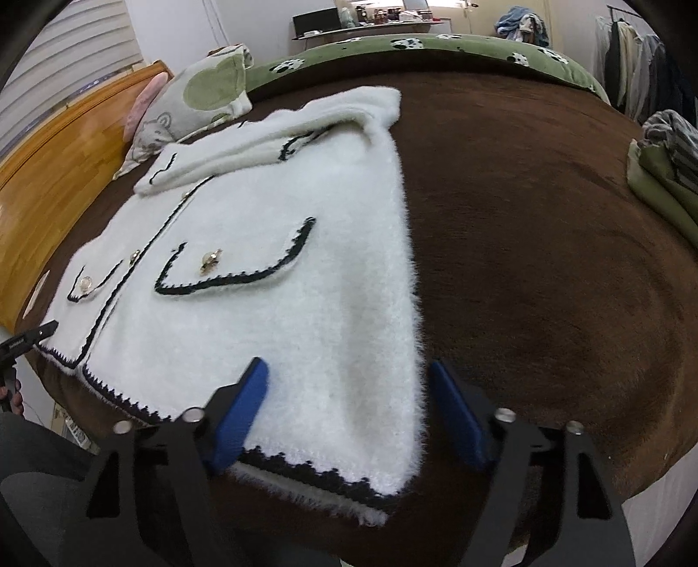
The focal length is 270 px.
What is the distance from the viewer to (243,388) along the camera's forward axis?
0.287 ft

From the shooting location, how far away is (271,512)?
0.08 metres

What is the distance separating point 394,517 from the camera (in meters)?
0.08

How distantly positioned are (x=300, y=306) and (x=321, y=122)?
0.886ft

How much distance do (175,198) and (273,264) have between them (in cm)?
27.0

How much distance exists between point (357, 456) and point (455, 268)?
0.366ft

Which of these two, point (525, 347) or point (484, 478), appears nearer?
point (484, 478)

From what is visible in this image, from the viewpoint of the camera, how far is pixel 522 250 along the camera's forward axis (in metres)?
0.14

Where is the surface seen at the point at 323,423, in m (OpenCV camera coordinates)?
(-0.009, 0.052, 0.096)

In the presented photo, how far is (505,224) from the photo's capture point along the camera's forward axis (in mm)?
160

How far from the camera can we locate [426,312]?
0.13 metres

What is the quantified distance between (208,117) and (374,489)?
3.146ft

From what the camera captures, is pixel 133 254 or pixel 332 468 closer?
pixel 332 468

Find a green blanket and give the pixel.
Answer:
(392, 48)

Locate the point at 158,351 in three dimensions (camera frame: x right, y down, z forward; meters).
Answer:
(-0.117, 0.038, 0.133)

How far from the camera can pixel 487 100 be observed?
1.252 feet

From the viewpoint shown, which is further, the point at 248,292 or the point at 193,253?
the point at 193,253

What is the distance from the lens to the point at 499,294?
5.07 inches
